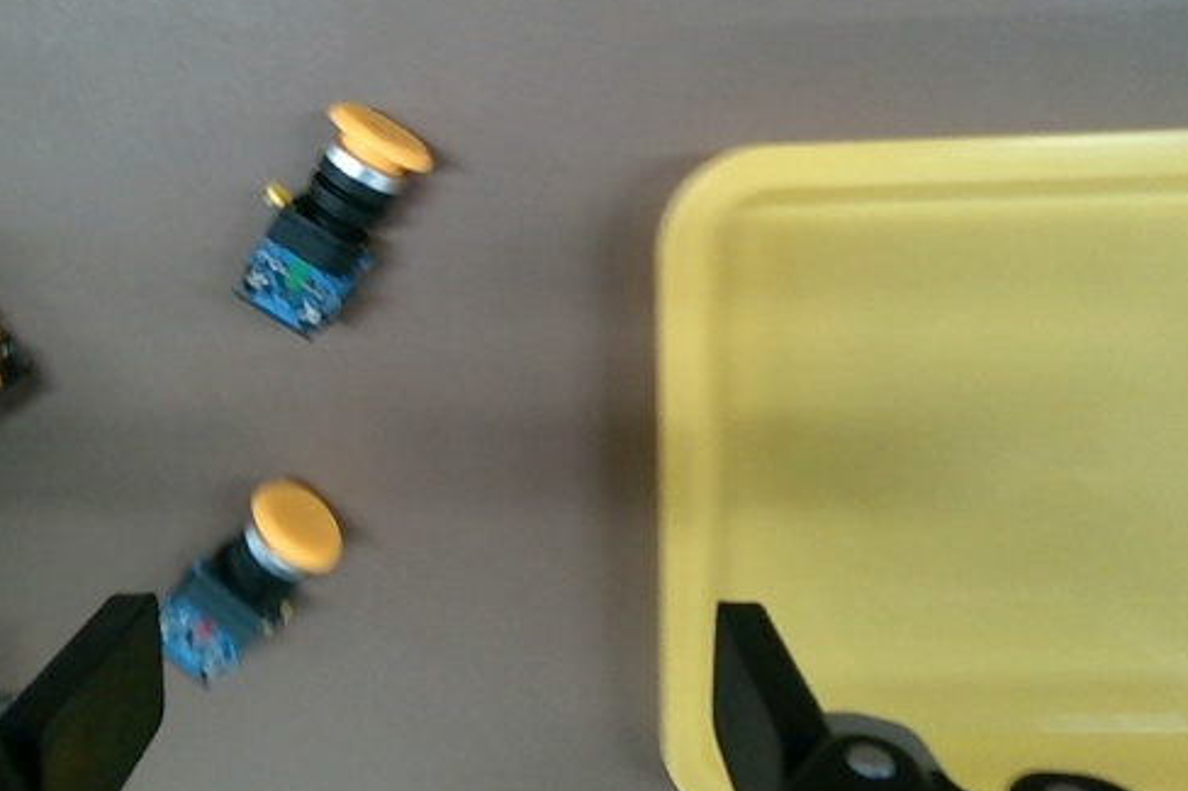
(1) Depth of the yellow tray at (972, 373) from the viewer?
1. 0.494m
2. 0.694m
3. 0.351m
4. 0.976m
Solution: 3.
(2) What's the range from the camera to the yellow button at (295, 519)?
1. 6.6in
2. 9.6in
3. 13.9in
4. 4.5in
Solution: 3.
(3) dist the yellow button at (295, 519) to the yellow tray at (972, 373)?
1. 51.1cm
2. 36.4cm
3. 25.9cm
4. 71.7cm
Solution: 3.
